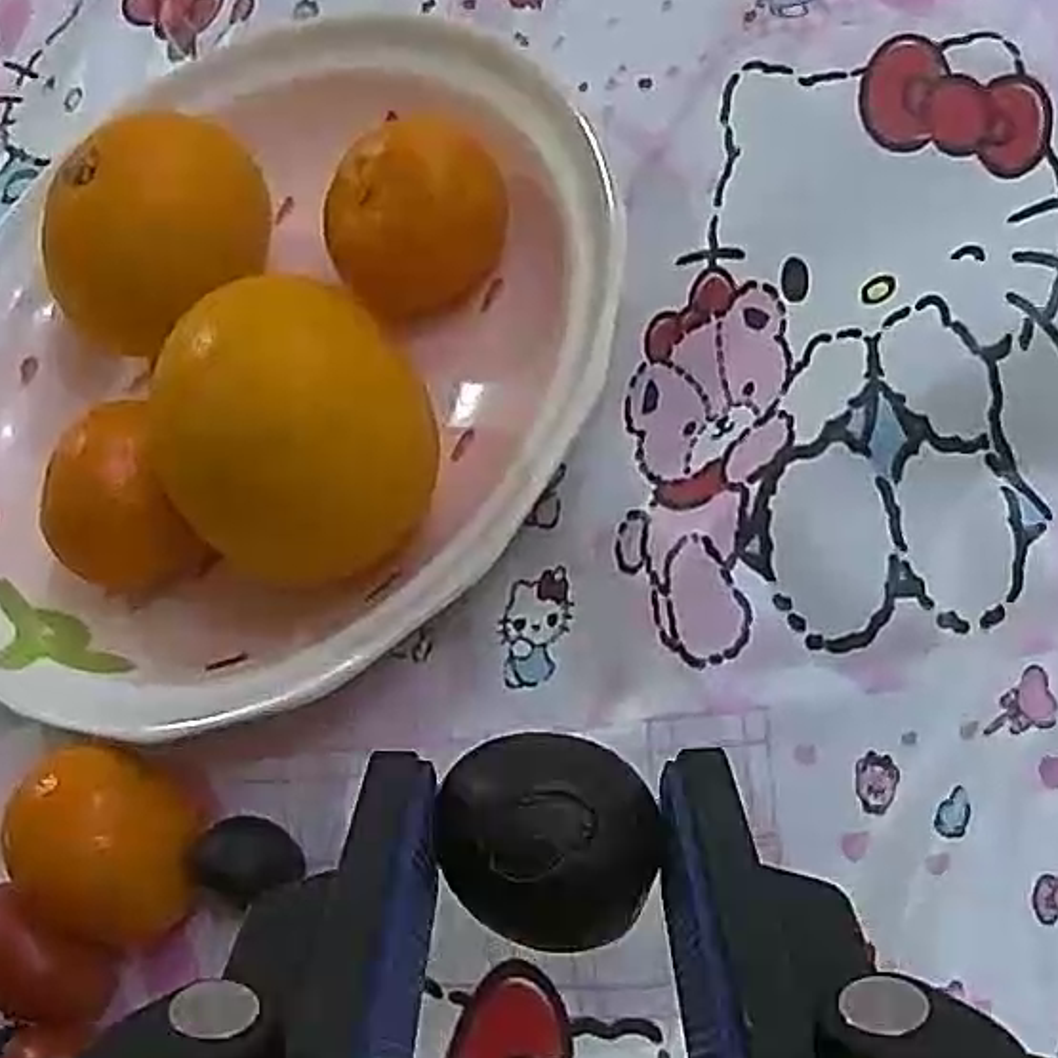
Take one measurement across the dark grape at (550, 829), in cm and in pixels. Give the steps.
True size ≈ 2.3 cm
Edges: (541, 949), (558, 734)
Size in pixels = √((558 - 541)² + (949 - 734)²) = 216 px
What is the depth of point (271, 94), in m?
0.309
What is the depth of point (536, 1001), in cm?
19.4
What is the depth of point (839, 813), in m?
0.187
